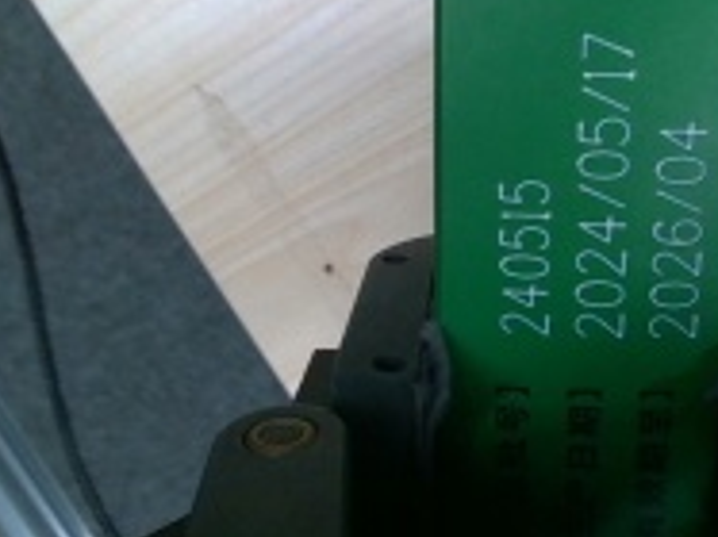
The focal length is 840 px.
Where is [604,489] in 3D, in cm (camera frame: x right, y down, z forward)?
(2.5, 2.3, 8.3)

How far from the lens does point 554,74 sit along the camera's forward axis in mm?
75

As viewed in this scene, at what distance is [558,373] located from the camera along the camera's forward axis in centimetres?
8.2

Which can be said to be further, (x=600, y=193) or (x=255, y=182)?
(x=255, y=182)

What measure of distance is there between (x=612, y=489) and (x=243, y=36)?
20.6 centimetres

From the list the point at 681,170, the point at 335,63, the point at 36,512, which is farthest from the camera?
the point at 36,512

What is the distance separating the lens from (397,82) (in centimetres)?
24.7

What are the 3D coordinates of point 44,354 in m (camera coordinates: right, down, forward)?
(-0.366, 0.102, 1.051)

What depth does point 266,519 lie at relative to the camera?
0.211 ft

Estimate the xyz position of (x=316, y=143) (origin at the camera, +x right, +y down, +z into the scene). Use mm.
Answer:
(-12, -38, 258)

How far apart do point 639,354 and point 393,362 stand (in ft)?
0.080

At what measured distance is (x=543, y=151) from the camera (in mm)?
77

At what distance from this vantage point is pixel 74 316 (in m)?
1.029

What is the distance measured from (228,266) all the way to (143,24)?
0.255 ft

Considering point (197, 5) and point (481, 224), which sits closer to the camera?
point (481, 224)

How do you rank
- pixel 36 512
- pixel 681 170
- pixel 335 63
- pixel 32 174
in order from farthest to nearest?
pixel 36 512 → pixel 32 174 → pixel 335 63 → pixel 681 170

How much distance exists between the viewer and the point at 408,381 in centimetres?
7.8

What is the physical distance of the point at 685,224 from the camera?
2.99 inches

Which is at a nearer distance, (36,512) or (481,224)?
(481,224)

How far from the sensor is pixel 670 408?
80 mm

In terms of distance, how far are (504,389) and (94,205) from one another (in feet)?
3.157
